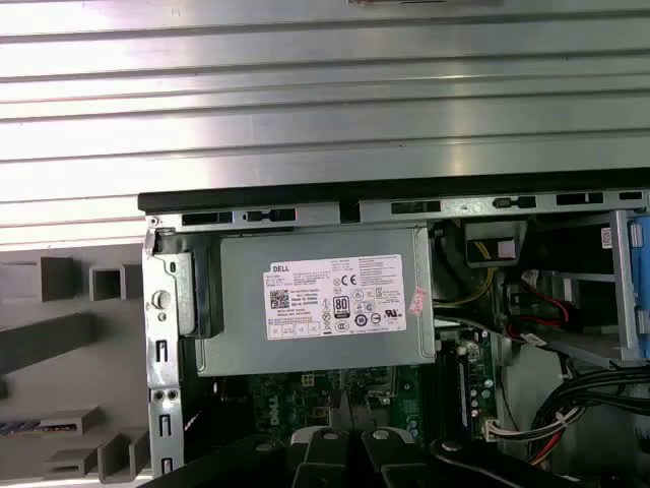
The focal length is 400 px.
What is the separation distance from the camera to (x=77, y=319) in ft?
1.160

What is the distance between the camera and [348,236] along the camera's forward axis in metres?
0.223

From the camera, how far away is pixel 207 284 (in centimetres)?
21.3

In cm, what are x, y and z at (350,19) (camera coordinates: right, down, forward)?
(2.5, -22.4, 39.0)

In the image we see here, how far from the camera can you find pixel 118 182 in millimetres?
380

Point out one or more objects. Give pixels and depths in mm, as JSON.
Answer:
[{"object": "power supply", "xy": [314, 304], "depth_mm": 223}]

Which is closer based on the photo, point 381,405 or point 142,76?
point 381,405

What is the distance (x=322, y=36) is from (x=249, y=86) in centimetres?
8.7

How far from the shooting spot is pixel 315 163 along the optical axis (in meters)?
0.386

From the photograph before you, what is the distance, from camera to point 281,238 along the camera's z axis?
222mm

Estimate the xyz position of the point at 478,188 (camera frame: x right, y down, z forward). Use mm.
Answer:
(83, -32, 216)

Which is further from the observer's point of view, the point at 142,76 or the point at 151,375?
the point at 142,76

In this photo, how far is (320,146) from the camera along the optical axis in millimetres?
386

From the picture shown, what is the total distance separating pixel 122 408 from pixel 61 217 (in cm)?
18.9

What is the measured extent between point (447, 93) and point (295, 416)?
0.337 m

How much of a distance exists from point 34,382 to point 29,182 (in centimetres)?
18.7

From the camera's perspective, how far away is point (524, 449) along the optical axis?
0.341m

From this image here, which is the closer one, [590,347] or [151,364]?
[151,364]
